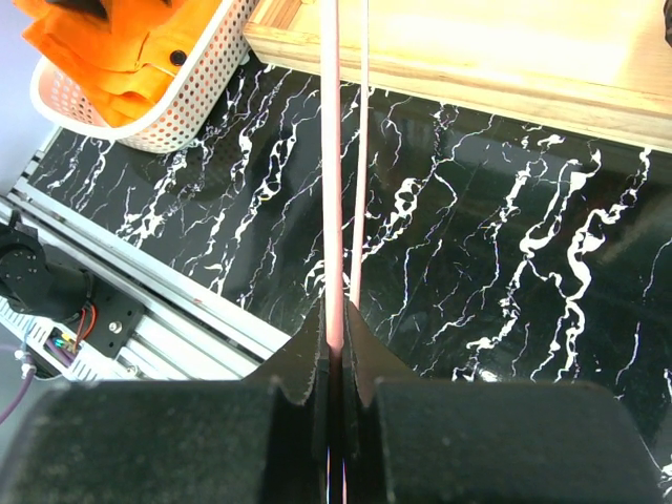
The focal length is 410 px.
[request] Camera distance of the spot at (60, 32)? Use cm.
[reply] 46.6
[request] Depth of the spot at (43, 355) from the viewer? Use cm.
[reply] 49.8
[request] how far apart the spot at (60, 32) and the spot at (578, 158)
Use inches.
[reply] 22.7
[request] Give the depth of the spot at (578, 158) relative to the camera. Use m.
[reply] 0.386
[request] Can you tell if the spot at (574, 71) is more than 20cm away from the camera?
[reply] yes
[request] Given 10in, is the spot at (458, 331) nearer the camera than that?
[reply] no
